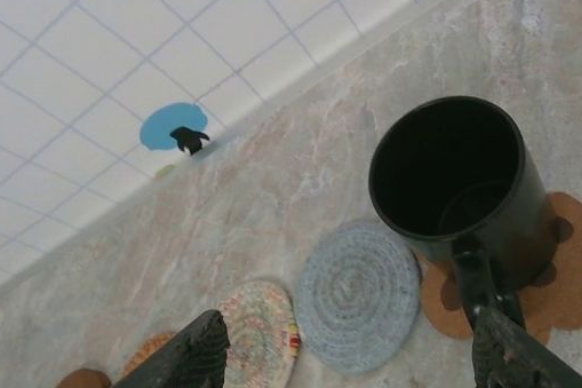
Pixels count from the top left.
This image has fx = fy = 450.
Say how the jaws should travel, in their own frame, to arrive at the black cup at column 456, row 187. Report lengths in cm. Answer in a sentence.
Move the gripper 7.3 centimetres to the right, 6.8 centimetres down and 19.5 centimetres forward.
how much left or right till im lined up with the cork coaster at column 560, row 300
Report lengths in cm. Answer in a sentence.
Compared with the fingertips, the cork coaster at column 560, row 300 sits off to the side by 12.1 centimetres to the right.
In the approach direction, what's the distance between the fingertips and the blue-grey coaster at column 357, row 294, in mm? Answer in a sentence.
Measured along the approach axis, the fingertips are short of the blue-grey coaster at column 357, row 294 by 180 millimetres.
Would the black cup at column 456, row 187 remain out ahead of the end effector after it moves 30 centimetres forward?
no
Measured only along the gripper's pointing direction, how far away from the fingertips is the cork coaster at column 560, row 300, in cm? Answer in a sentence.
The gripper's remaining advance to be level with the cork coaster at column 560, row 300 is 12.5 centimetres.
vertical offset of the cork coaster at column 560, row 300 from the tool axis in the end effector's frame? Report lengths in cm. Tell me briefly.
You'd move 10.3 centimetres down.
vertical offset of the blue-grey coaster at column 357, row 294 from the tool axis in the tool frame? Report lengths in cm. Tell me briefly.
Move the gripper 14.8 centimetres down.
